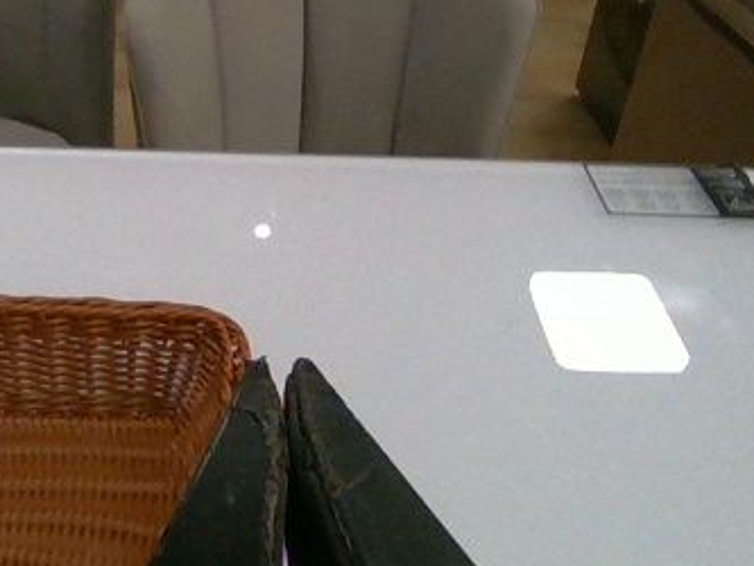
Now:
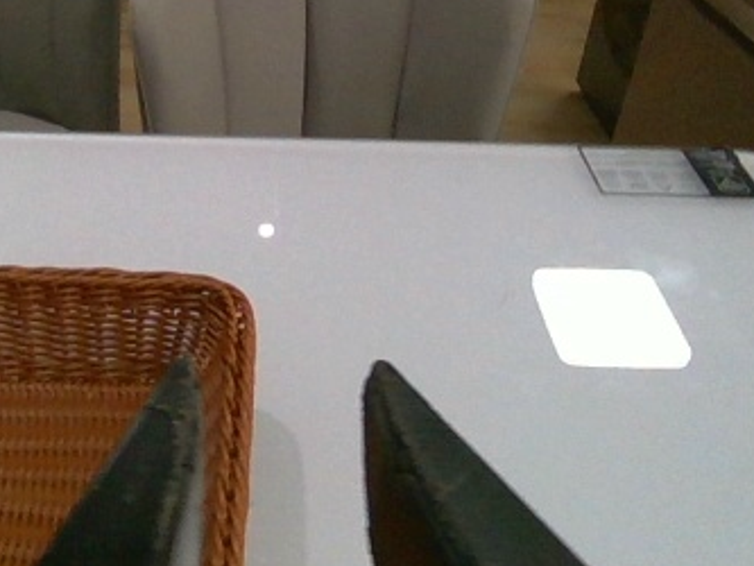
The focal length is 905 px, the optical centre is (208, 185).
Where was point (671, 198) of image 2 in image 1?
[680, 218]
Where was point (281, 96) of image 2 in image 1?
[279, 105]
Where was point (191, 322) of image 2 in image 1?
[185, 354]
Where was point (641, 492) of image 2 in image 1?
[652, 534]
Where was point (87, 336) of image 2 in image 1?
[76, 368]
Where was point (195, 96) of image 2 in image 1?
[191, 106]
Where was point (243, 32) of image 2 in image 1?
[240, 41]
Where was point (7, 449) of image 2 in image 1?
out of view
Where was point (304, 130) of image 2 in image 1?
[301, 143]
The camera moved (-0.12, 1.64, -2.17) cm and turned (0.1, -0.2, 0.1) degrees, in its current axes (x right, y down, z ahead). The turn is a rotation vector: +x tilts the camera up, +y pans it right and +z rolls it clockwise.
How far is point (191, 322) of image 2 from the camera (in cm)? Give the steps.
Match in image 1: (185, 354)
Lens distortion: small
Without the rotation = (185, 354) rotated by (-0.1, 0.2, -0.1) degrees = (188, 356)
Shift in y = 356 − 322 = 34 px
Pixels from centre = 356 − 185 = 171 px
Depth = (focal length × move down − pixels from centre × move ahead) ÷ shift = (905 × 1.64 − 171 × (-2.17)) ÷ 34 = (1484.2 − (-371.07)) ÷ 34 = 1855.27 ÷ 34 = 54.6 cm
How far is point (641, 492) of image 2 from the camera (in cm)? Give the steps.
Match in image 1: (652, 534)
Lens distortion: small
Without the rotation = (652, 534) rotated by (-0.1, 0.2, -0.1) degrees = (657, 536)
Shift in y = 536 − 492 = 44 px
Pixels from centre = 536 − 185 = 351 px
Depth = (focal length × move down − pixels from centre × move ahead) ÷ shift = (905 × 1.64 − 351 × (-2.17)) ÷ 44 = (1484.2 − (-761.67)) ÷ 44 = 2245.87 ÷ 44 = 51.0 cm
